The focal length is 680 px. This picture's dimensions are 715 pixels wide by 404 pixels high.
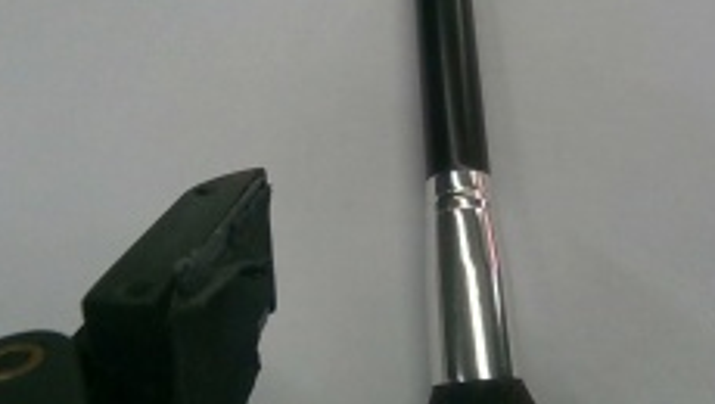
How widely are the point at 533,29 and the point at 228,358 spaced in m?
0.148

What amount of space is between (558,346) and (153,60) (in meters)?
0.141

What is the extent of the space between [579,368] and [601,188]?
0.048m

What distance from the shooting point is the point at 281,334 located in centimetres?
17.6

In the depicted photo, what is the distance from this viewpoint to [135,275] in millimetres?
75

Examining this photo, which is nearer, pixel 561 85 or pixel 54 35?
pixel 561 85

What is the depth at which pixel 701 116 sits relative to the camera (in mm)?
179

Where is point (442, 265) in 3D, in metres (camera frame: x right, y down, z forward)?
(0.021, 0.015, 0.160)

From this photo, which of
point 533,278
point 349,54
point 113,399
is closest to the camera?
point 113,399

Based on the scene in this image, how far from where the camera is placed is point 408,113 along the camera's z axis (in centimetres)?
19.1

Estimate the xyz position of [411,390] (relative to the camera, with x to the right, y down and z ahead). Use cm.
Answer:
(1.4, 4.6, 16.7)

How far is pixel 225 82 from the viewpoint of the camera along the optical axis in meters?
0.202

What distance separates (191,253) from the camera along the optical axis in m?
0.078

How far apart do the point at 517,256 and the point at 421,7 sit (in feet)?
0.245

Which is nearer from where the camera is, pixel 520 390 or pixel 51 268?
pixel 520 390

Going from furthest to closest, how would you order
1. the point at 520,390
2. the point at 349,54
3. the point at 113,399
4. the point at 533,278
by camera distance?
the point at 349,54 → the point at 533,278 → the point at 520,390 → the point at 113,399

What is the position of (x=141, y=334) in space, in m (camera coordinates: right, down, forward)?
(-0.021, 0.013, 0.070)

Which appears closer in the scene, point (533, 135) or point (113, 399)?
point (113, 399)

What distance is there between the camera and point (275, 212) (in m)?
0.186

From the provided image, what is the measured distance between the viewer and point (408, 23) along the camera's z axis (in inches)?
7.89

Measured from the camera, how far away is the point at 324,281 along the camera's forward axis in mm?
179

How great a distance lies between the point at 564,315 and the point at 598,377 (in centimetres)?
1.7

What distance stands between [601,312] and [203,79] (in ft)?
0.425
